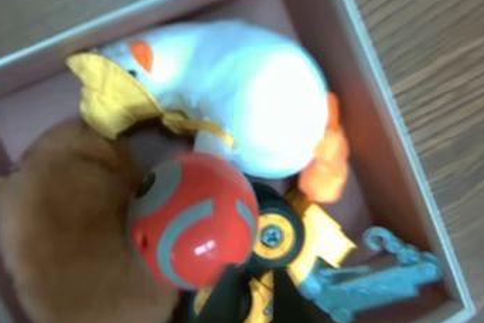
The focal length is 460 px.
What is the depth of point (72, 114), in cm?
27.1
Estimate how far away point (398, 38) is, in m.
0.304
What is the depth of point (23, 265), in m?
0.195
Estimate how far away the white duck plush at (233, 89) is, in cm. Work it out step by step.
Physical span ≈ 12.5 cm
Edges: (123, 39), (346, 142)
Span in pixels = √((346 - 123)² + (142 - 39)²) = 246 px
Depth = focal length · physical span / span in pixels = 460 · 12.5 / 246 = 23.4 cm
